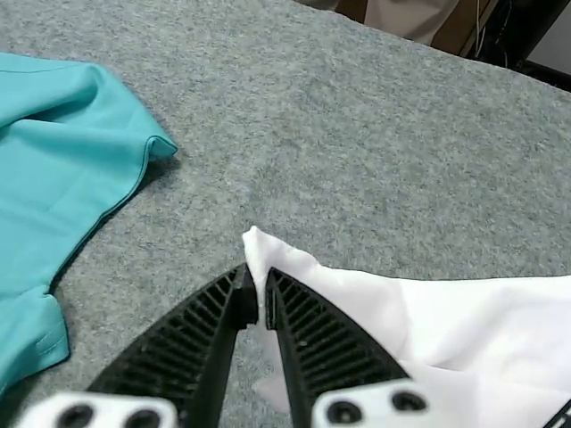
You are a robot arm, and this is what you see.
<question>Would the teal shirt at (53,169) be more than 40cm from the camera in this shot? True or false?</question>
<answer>False</answer>
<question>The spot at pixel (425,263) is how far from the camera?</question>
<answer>26cm</answer>
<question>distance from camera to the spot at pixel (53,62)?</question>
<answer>32cm</answer>
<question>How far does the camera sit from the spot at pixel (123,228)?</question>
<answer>26cm</answer>
